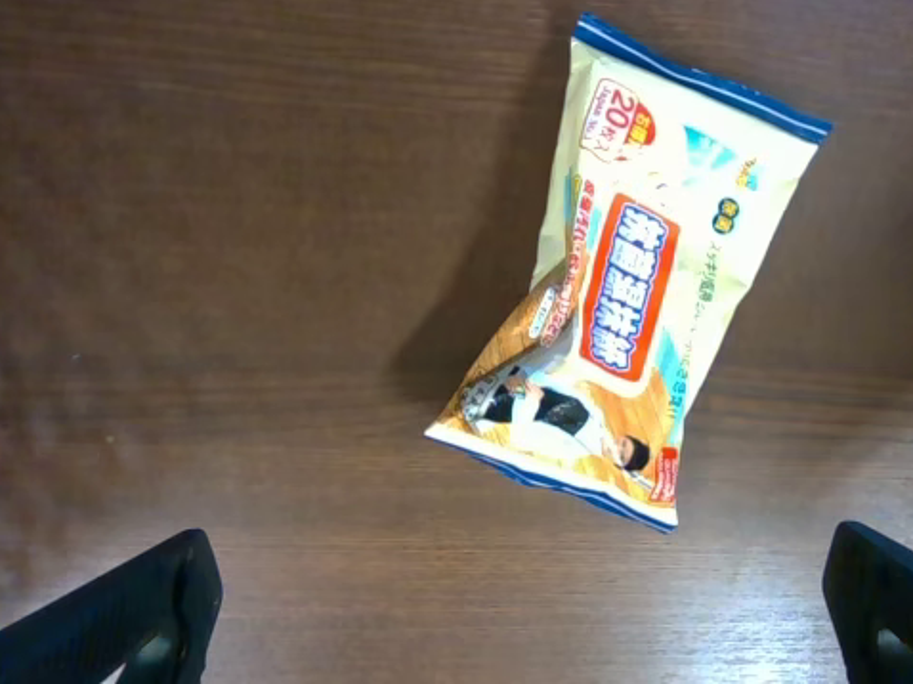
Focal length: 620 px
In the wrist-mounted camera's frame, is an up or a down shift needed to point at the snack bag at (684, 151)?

up

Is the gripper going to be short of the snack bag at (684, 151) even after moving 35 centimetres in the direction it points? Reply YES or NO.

NO

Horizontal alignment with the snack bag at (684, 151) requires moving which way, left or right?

right

